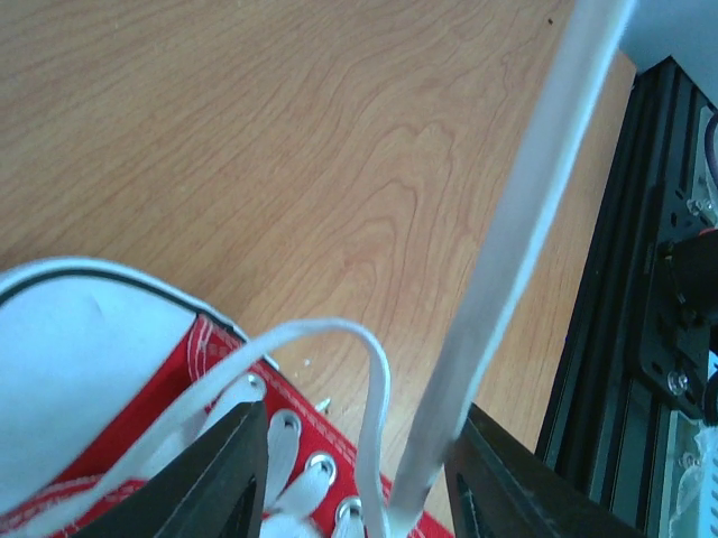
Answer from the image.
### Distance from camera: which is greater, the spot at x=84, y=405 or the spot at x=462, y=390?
The spot at x=84, y=405

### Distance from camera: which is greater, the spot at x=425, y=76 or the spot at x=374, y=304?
The spot at x=425, y=76

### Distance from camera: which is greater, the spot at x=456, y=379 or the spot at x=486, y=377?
The spot at x=486, y=377

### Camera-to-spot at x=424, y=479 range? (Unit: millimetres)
Approximately 95 millimeters

